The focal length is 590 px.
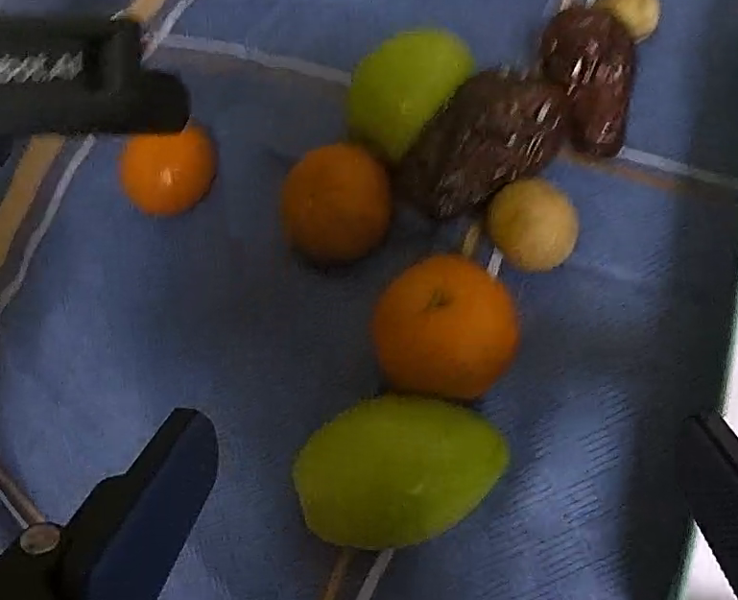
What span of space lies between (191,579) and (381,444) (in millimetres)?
87

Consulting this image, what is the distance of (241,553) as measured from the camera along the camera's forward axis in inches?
6.54

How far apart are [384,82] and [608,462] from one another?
0.132 metres

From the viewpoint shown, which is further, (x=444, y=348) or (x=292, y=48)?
(x=292, y=48)

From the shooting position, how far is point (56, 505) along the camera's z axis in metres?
0.190

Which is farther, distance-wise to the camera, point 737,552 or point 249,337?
point 249,337

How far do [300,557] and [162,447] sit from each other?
0.084 metres

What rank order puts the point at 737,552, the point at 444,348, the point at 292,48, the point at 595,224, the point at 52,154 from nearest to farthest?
the point at 737,552, the point at 444,348, the point at 595,224, the point at 292,48, the point at 52,154

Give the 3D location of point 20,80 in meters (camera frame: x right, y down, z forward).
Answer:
(-0.069, -0.040, 0.094)

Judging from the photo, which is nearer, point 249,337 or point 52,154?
point 249,337

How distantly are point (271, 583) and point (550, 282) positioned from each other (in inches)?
4.86

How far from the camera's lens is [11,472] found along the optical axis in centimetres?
20.1

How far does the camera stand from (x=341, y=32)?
0.232 m

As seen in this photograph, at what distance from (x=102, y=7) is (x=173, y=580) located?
0.314 m

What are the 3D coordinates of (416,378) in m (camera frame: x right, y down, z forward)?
(0.012, 0.020, 0.147)

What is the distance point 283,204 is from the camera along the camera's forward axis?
182mm

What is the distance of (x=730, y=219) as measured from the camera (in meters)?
0.159

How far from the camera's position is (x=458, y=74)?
6.96 inches

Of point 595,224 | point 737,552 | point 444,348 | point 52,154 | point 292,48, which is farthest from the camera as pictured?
point 52,154

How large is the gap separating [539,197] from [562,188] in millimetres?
26

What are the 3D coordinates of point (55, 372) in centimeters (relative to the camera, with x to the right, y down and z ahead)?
(-12.6, 3.1, 21.2)

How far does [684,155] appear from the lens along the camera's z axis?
171mm

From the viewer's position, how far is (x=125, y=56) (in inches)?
4.28
